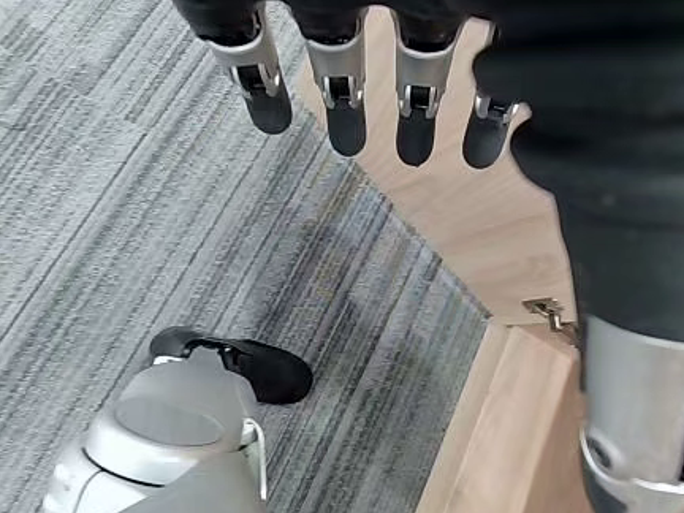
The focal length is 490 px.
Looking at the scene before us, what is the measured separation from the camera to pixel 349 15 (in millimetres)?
96

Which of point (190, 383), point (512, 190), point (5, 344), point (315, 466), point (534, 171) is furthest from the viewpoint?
point (315, 466)

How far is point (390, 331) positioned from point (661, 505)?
0.559m

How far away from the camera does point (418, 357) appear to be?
2.102 ft

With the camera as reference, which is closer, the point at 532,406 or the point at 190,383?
the point at 190,383

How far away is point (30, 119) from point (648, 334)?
2.074 feet

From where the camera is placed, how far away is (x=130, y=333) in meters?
0.547

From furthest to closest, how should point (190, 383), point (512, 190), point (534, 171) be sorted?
point (512, 190)
point (190, 383)
point (534, 171)

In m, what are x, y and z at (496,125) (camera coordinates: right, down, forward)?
(0.048, -0.041, 0.152)

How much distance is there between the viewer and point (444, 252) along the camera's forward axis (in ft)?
2.047

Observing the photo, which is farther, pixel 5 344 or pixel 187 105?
pixel 187 105

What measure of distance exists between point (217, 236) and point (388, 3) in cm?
53.2

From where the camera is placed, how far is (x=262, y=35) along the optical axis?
138mm

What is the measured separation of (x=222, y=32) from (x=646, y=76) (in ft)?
0.343

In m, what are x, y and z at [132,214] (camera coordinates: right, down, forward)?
(-0.230, -0.046, 0.567)

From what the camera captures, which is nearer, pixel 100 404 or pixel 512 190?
pixel 512 190

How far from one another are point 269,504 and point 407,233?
373mm

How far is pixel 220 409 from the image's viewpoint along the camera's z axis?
29.5 cm

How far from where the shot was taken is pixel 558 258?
1.542 feet

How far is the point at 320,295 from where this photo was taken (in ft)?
2.013

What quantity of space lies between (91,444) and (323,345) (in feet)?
1.233

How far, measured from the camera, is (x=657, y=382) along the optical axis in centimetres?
6.7

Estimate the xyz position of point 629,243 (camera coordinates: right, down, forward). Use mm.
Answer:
(36, -2, 59)
